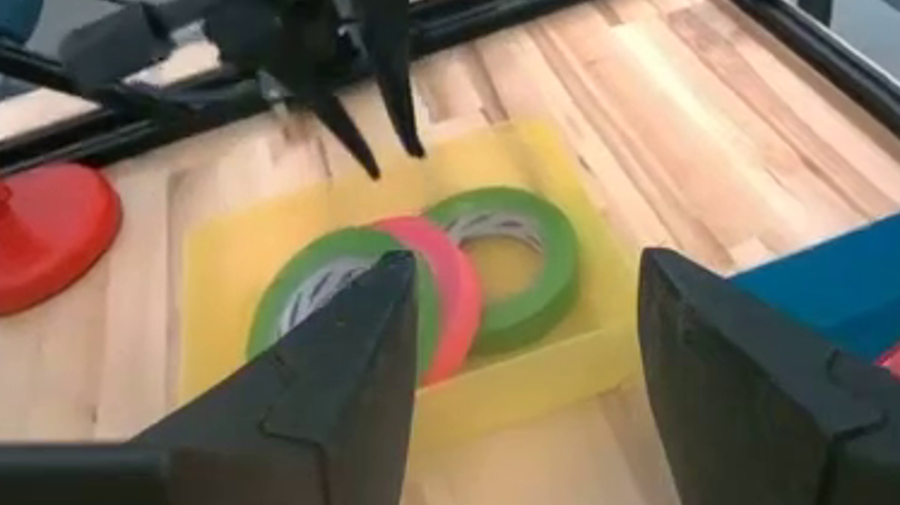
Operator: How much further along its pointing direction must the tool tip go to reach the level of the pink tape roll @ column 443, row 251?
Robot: 329 mm.
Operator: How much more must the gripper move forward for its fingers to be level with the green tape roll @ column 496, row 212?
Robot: 391 mm.
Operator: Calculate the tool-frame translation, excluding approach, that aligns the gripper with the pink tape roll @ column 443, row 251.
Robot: Left by 21 mm, then down by 170 mm.
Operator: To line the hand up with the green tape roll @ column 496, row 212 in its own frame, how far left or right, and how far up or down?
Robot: Right by 14 mm, then down by 173 mm.
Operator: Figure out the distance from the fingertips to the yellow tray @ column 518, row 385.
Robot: 322 mm.
